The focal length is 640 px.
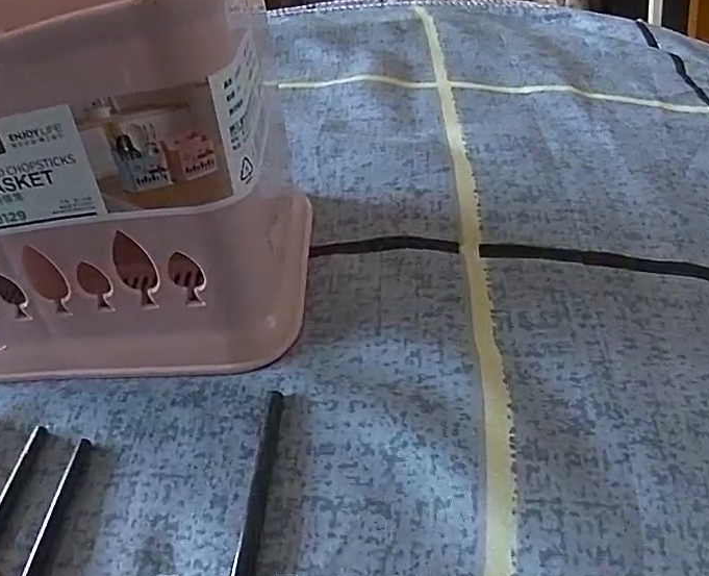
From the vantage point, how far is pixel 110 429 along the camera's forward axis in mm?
165

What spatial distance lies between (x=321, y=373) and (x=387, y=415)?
0.078 feet

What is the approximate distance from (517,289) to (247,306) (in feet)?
0.280

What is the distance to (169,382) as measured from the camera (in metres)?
0.178

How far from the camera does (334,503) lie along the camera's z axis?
14.4 cm

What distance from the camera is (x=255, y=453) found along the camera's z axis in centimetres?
15.7

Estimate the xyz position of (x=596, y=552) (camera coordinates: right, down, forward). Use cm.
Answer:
(5.7, 5.6, 13.0)

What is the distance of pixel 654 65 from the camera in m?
0.365

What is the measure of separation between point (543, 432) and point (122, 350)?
12.3 centimetres

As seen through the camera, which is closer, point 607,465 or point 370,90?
point 607,465

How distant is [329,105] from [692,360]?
8.29 inches

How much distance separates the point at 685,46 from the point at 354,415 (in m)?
0.397

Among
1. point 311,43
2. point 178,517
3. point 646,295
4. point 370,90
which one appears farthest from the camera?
point 311,43

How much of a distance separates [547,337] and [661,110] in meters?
0.206

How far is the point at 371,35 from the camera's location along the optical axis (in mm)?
397

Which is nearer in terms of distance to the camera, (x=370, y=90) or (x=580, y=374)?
(x=580, y=374)

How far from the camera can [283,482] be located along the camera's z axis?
15.0 cm

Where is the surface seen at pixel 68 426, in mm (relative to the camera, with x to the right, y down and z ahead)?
(-81, 38, 167)

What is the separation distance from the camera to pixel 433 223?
9.07 inches

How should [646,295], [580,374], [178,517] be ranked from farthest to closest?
1. [646,295]
2. [580,374]
3. [178,517]

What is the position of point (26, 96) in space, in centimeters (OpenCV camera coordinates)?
(-7.1, -4.8, 12.9)

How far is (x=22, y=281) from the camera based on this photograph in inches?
6.61

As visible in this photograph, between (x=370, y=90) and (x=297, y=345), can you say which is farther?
(x=370, y=90)
